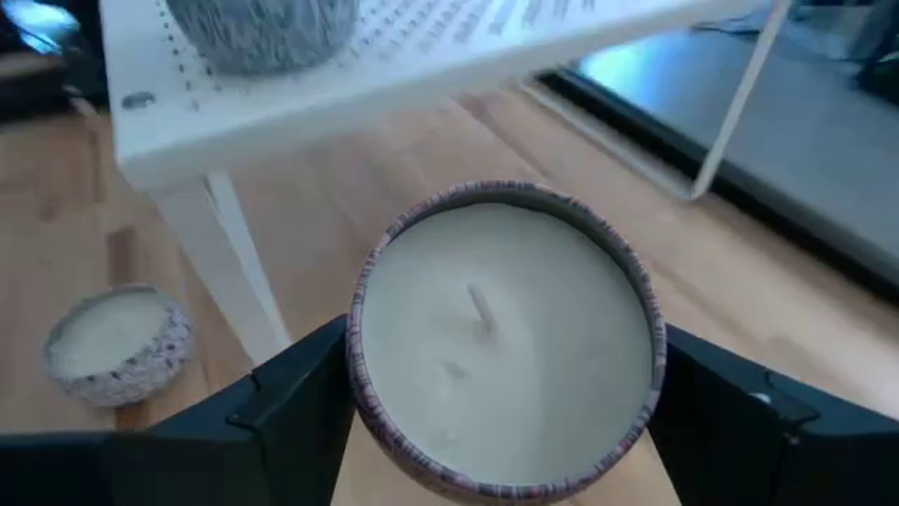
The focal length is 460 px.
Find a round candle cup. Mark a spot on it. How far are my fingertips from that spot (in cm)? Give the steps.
Where the fingertips would meet: at (503, 331), depth ≈ 10.9 cm
Round candle cup: at (506, 338), depth ≈ 8.4 cm
Forward = object depth - fingertip depth = 8.4 - 10.9 = -2.5 cm
Right of the fingertips ≈ -0.2 cm
Down from the fingertips ≈ -0.3 cm
Straight-line distance = √(forward² + right² + down²) = √((-2.5)² + (-0.2)² + (-0.3)²) = 2.5 cm
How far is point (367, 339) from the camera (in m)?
0.081
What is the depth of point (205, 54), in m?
0.150
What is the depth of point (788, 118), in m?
2.076
